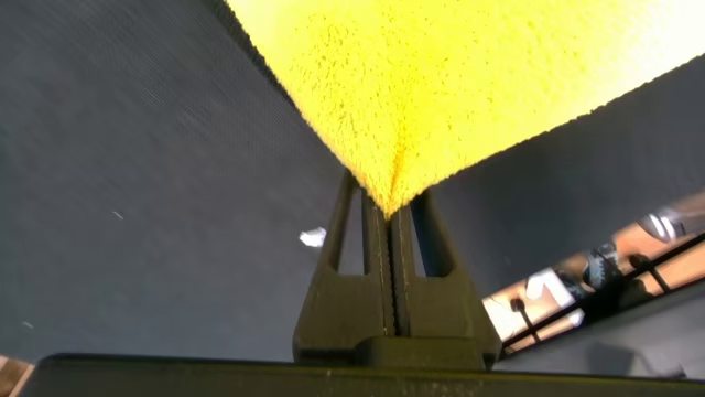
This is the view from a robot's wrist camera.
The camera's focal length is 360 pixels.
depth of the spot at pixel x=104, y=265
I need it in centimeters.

Approx. 20.8 centimeters

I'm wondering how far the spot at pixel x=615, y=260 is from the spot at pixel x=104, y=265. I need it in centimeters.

Approx. 32.4 centimeters

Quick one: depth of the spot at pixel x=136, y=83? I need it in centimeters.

Approx. 14.9 centimeters

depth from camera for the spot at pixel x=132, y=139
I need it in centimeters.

Approx. 16.3 centimeters

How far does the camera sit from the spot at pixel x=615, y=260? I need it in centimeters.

Approx. 23.6 centimeters

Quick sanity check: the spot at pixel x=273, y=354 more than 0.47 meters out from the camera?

No

